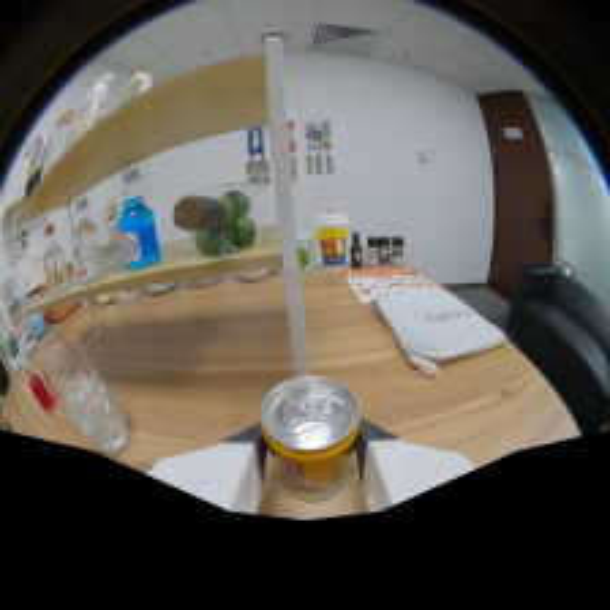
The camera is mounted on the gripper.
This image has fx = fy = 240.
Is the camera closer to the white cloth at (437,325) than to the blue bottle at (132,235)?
No
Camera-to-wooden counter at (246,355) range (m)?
0.323 meters from the camera.
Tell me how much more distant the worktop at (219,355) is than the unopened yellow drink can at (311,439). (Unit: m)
The worktop at (219,355) is 0.220 meters farther back.
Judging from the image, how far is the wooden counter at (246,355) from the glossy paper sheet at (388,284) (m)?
Close to 0.356 meters.
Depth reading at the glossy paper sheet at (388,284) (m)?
Somewhere near 0.520 meters.
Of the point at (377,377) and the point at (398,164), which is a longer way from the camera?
I think the point at (398,164).
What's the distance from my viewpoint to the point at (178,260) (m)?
The point at (178,260) sits about 0.184 meters away.
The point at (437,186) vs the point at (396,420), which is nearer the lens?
Pretty sure it's the point at (396,420).
